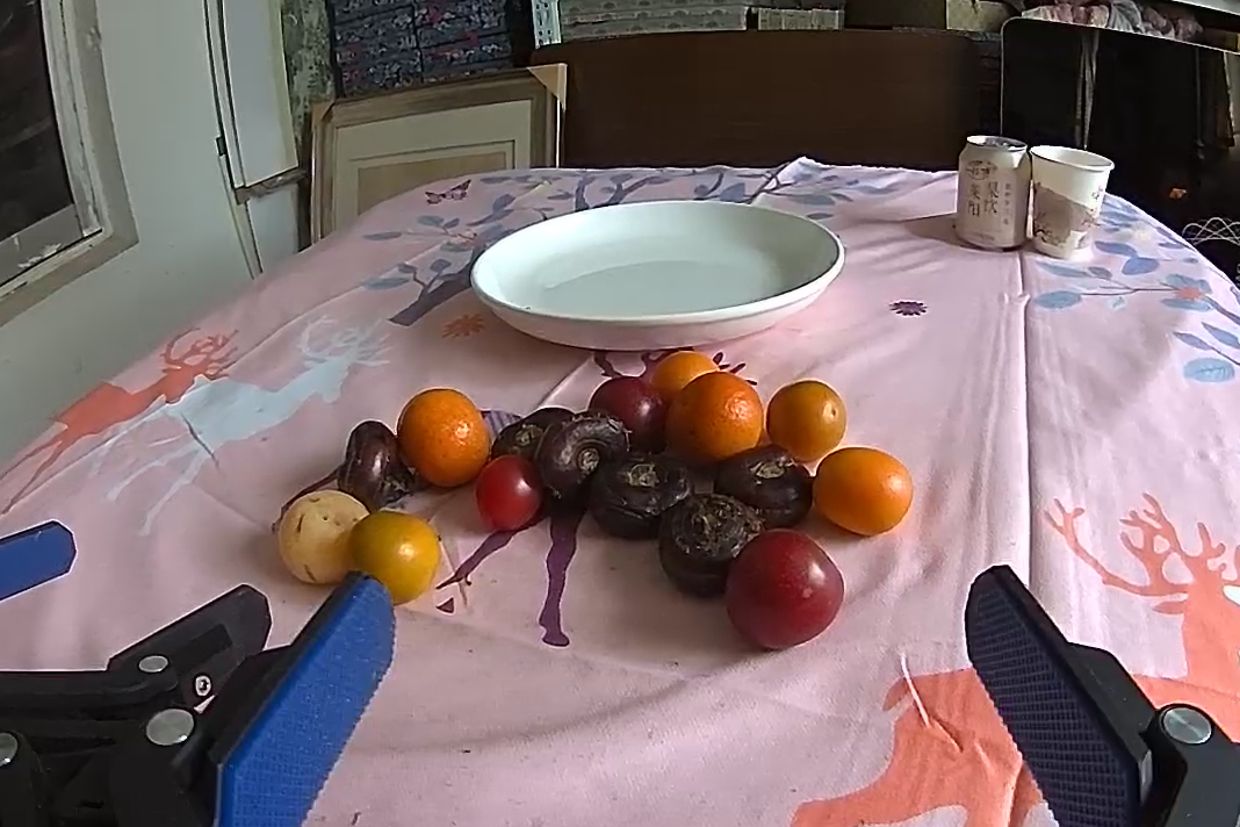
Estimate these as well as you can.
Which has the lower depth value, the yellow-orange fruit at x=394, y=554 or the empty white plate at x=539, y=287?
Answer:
The yellow-orange fruit is in front.
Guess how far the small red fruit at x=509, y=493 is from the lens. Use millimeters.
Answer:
Roughly 291 mm.
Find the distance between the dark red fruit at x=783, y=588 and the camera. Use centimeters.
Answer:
It's about 22.0 cm away.
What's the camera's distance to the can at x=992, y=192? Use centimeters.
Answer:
I'd say 54.1 cm.
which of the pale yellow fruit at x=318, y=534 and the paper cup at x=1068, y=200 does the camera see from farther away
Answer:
That's the paper cup.
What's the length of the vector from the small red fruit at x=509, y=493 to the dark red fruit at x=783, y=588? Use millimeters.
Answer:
They're about 128 mm apart.
